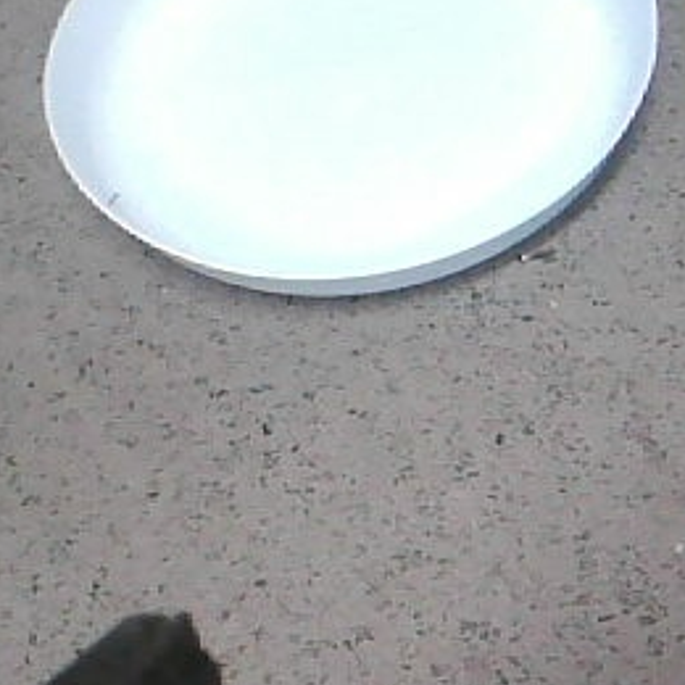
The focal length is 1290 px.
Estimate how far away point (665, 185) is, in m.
0.371
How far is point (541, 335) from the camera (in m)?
0.347
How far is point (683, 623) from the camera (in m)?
0.301
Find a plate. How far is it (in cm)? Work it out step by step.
Pixel: (349, 67)
Endpoints: (46, 68), (652, 68)
Apparent span = 652 - 46 = 606 px
Real span ≈ 18.1 cm
Distance from the camera = focal length * real span / apparent span = 1290 * 18.1 / 606 = 38.5 cm
